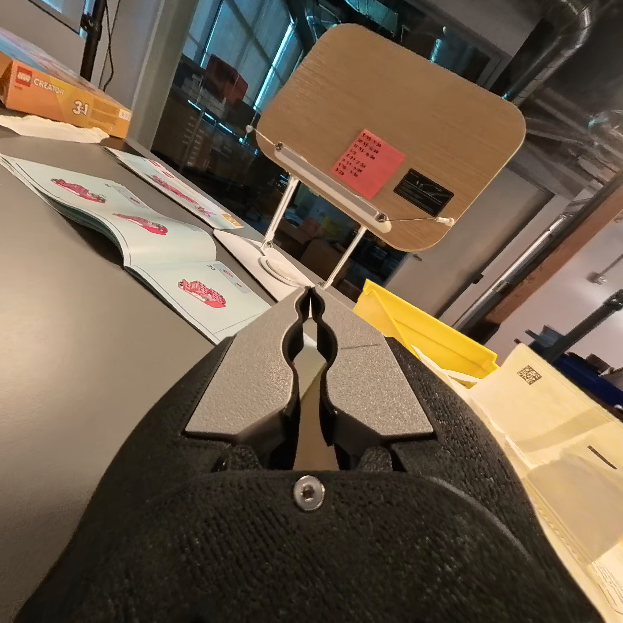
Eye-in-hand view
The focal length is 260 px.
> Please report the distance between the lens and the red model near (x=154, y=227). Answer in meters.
0.276
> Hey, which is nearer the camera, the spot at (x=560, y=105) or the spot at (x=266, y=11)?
spot at (x=560, y=105)
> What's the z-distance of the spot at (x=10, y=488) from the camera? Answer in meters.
0.097
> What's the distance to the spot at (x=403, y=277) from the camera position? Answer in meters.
3.920
